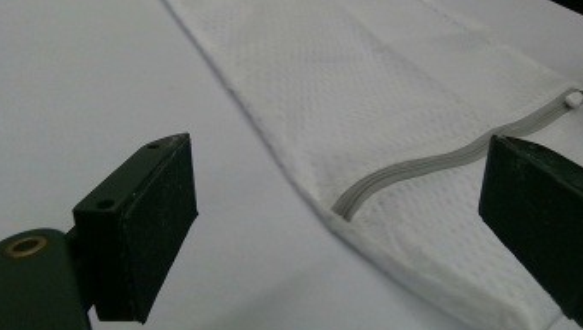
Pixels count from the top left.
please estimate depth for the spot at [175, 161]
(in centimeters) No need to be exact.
Its depth is about 9 centimeters.

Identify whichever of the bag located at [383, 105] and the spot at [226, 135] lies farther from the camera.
The bag located at [383, 105] is the more distant one.

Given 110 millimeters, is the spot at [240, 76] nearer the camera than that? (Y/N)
N

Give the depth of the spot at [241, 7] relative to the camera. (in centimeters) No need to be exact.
Roughly 32 centimeters.

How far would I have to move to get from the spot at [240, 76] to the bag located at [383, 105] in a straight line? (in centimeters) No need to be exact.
Estimated: 10 centimeters.

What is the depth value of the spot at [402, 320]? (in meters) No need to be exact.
About 0.16 meters.

